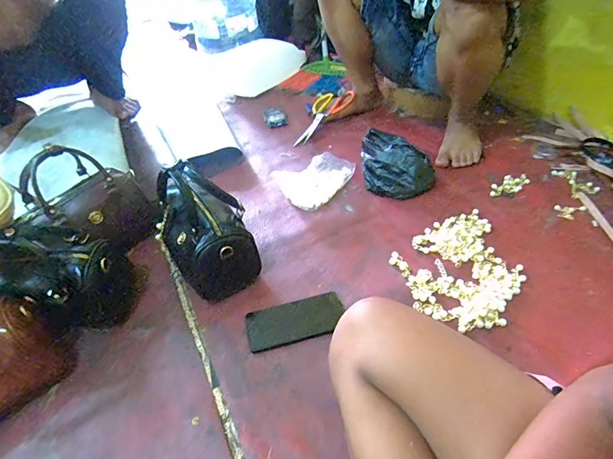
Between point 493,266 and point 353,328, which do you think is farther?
point 493,266

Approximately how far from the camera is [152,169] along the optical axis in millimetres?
1128

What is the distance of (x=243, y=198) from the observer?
0.928 metres

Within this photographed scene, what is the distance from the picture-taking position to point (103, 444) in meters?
0.547

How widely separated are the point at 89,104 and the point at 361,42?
1073 mm

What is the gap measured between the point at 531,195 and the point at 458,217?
0.218 m

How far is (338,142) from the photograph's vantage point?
1.075 meters

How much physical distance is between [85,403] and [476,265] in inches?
27.83

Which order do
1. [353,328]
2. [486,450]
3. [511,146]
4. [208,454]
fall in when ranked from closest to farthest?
[486,450] → [353,328] → [208,454] → [511,146]

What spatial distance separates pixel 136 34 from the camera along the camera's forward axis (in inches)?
96.72

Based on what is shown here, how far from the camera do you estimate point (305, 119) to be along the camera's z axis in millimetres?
1237

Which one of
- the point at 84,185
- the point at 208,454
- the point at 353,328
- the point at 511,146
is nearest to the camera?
the point at 353,328

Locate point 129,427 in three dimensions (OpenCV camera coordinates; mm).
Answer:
(-254, 286, 554)

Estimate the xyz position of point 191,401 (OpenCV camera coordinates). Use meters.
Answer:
(-0.173, 0.261, 0.579)

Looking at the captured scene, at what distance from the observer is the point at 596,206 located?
83.1 cm

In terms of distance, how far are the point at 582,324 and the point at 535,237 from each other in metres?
0.221

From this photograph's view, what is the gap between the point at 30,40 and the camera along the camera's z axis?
1229 millimetres

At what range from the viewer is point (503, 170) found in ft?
3.118

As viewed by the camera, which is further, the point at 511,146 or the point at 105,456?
the point at 511,146

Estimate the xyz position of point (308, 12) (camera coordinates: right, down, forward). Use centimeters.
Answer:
(1.2, -89.7, 155.2)

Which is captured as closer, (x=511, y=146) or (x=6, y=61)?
(x=511, y=146)

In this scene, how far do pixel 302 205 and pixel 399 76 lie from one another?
0.568 meters

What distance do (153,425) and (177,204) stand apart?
382 millimetres
